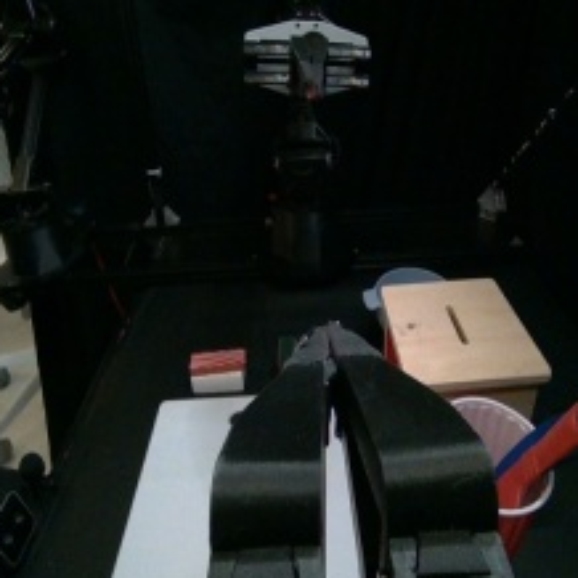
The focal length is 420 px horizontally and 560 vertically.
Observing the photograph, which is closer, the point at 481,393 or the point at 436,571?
the point at 436,571

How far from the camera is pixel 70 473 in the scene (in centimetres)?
48.7

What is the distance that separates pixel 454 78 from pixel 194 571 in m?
0.792

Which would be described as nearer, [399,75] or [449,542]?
[449,542]

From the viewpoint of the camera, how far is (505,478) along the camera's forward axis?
32.5 centimetres

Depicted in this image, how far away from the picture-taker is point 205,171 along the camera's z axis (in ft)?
2.975

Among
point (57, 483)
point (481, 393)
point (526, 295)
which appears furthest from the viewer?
point (526, 295)

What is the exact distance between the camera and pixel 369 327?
669 mm

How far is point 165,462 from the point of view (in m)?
0.488

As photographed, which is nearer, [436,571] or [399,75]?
[436,571]

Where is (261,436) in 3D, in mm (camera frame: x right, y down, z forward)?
(-5, 22, 83)

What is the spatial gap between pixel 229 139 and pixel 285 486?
2.830ft

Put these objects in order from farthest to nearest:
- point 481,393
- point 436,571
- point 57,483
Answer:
point 57,483 > point 481,393 > point 436,571

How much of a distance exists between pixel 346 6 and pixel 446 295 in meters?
0.515

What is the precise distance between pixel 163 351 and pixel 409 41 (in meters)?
0.627

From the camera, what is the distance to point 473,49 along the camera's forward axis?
2.634 feet

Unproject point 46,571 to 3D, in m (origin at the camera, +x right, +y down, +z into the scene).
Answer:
(-0.230, 0.201, 0.398)

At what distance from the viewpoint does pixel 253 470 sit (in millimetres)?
74

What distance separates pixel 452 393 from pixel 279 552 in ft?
1.188

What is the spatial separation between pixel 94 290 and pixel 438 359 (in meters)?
0.722

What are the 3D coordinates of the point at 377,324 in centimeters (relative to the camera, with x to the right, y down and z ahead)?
(14.5, 4.4, 67.4)

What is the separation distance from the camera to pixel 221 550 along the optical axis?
0.072m

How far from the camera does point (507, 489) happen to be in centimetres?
31.9
